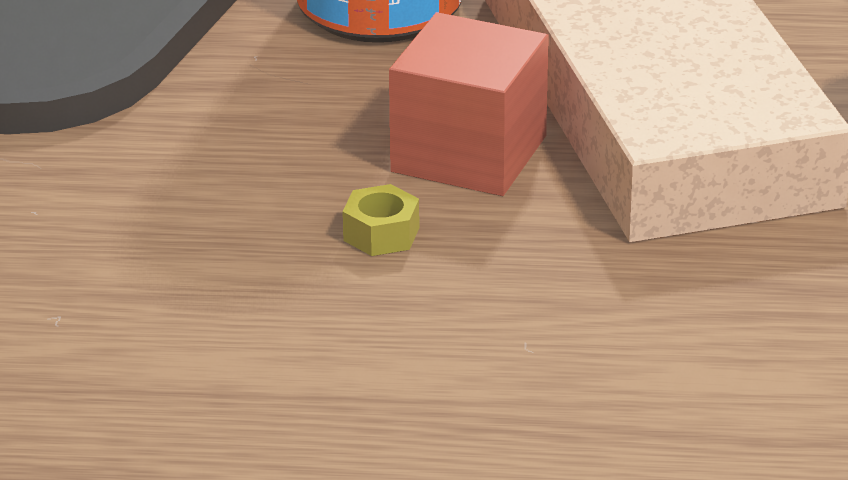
The distance from the block seen at column 468, row 103 to the surface at column 615, row 313 is 79 mm.
In camera coordinates, the block seen at column 468, row 103 has a depth of 780 mm.
The photo places the surface at column 548, row 262 at a depth of 765 mm.
